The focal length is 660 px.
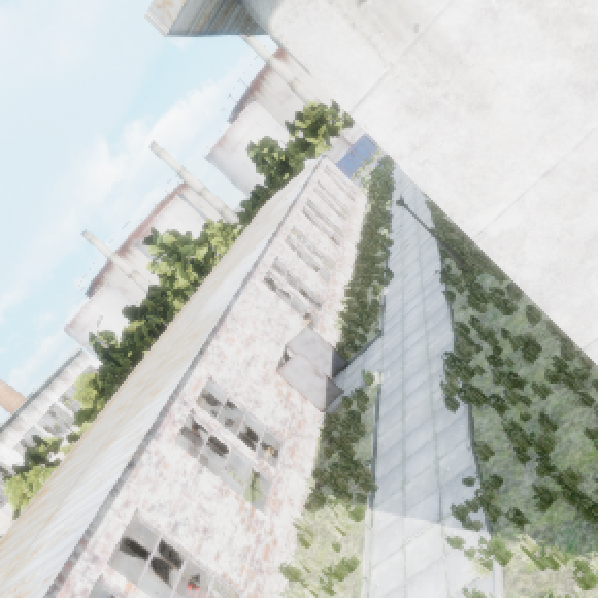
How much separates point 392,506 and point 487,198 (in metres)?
10.8

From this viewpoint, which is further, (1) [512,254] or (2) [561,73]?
(1) [512,254]

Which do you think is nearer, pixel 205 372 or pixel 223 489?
pixel 223 489

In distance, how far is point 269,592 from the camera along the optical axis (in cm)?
1505

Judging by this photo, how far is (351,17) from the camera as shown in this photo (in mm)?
4912

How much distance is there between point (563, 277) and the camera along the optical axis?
17.6ft

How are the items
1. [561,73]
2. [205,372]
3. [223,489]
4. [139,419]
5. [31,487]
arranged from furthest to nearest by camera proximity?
[31,487] > [205,372] > [139,419] > [223,489] > [561,73]

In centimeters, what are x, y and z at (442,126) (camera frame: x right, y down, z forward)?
(108, -127, 509)

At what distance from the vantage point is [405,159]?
5.21 meters

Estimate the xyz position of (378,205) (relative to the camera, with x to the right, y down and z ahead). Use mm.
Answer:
(5143, -5909, 43454)

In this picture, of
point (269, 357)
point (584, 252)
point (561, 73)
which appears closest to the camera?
point (561, 73)

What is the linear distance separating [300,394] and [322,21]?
1886 centimetres

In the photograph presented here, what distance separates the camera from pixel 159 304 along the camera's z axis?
53.8m

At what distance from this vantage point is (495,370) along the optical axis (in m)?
15.4

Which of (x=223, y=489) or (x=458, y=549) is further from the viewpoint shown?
(x=223, y=489)

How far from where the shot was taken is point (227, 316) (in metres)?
23.3

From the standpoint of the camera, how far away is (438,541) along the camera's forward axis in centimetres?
1221

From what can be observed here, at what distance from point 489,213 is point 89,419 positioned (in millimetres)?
39654

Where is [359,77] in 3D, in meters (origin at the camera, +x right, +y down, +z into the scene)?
(0.45, -1.62, 5.04)

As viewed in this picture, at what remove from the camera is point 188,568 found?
73.2 ft

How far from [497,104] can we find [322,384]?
18.4 metres

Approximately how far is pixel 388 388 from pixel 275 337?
20.3ft

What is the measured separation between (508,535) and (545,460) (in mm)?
1414
